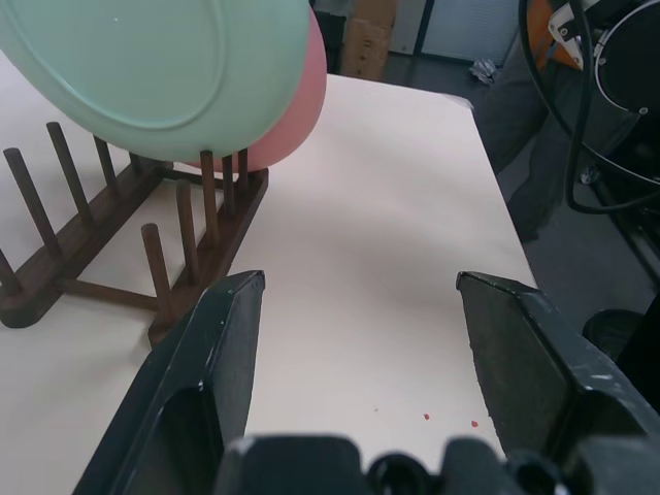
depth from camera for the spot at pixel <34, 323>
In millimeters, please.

about 238 mm

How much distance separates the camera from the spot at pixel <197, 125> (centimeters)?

about 22.5 cm

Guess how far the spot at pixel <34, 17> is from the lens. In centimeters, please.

about 19.7 cm

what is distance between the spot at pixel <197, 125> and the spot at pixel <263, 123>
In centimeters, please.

about 3.7 cm

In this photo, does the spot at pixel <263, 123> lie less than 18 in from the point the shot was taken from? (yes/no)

yes

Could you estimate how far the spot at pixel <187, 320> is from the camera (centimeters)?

about 7.1 cm

